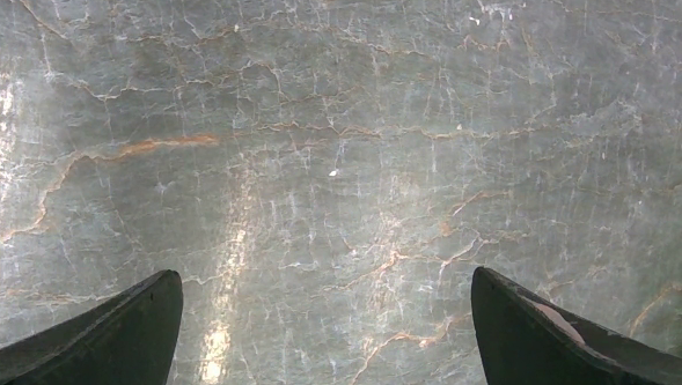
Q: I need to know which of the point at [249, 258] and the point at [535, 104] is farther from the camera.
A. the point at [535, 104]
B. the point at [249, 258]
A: A.
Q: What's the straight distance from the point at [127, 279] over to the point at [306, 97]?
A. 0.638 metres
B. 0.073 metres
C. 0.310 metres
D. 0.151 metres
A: D.
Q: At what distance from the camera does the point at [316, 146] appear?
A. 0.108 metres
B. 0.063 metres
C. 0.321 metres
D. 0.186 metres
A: C.
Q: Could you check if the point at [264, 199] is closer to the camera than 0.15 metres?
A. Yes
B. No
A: B.
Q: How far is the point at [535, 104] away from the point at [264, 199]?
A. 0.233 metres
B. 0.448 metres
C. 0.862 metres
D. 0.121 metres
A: A.
